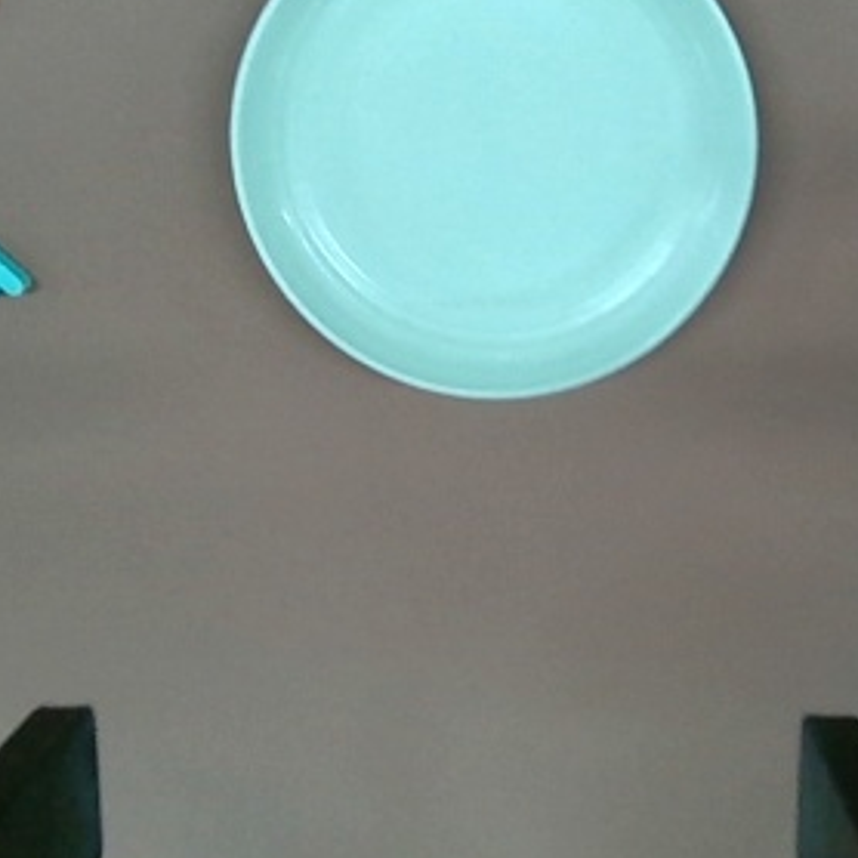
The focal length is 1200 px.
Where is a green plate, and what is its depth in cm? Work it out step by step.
Pixel: (492, 137)
Edges: (229, 140), (757, 140)
Apparent size = 757 - 229 = 528 px
Physical size ~ 19.8 cm
Distance from the camera = focal length * physical size / apparent size = 1200 * 19.8 / 528 = 45.0 cm
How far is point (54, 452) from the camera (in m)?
0.519
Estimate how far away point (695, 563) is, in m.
0.536
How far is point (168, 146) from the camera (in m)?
0.475
